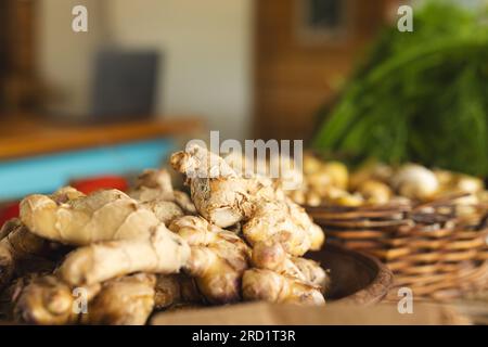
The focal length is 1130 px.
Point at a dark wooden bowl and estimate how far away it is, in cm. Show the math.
Pixel: (354, 275)
Opposite edges: (310, 253), (386, 293)
Size in the image = sqrt((386 - 310)^2 + (293 - 253)^2) = 86 px
Actual size ≈ 7.6 cm
Depth = focal length * actual size / size in the image = 1130 * 7.6 / 86 = 99.9 cm
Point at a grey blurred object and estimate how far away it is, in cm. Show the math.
Pixel: (124, 85)
Opposite edges: (102, 121), (143, 51)
Size in the image = sqrt((143 - 102)^2 + (121 - 51)^2) = 81 px
Actual size ≈ 20.5 cm
Depth = focal length * actual size / size in the image = 1130 * 20.5 / 81 = 286.0 cm
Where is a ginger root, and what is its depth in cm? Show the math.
Pixel: (87, 217)
Opposite edges: (21, 216), (157, 219)
Size in the image = sqrt((157 - 21)^2 + (219 - 216)^2) = 136 px
Actual size ≈ 10.6 cm
Depth = focal length * actual size / size in the image = 1130 * 10.6 / 136 = 88.1 cm
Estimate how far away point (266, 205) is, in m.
0.964
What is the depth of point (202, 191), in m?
0.960
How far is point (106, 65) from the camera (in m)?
2.732
